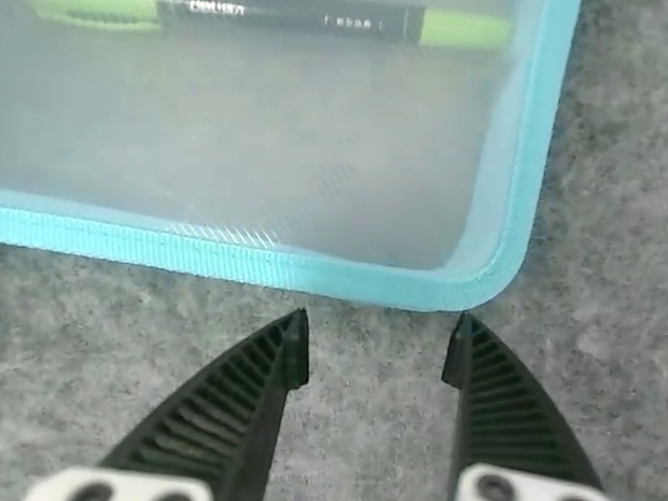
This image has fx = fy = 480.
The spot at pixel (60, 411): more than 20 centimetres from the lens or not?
Nope

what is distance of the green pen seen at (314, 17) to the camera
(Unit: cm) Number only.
15.8

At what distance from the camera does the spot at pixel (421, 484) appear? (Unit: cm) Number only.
15.3

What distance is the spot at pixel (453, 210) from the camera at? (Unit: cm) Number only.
15.4

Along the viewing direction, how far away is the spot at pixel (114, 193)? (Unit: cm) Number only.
15.8

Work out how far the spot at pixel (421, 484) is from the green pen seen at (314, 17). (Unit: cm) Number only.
15.3

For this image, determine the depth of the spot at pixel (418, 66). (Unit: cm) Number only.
15.6

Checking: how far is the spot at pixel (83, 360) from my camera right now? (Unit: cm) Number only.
15.6

